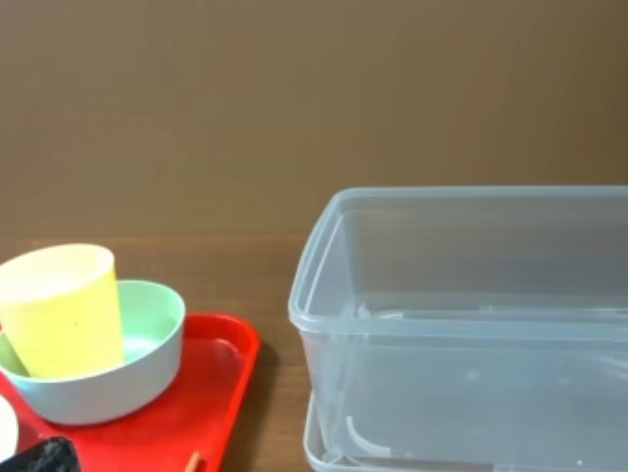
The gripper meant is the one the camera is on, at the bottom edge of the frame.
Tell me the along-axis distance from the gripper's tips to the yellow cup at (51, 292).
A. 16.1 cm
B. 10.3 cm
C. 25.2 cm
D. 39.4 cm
C
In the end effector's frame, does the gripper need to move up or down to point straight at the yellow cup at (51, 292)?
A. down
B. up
A
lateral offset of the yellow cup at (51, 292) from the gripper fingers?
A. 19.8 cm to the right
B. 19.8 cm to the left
B
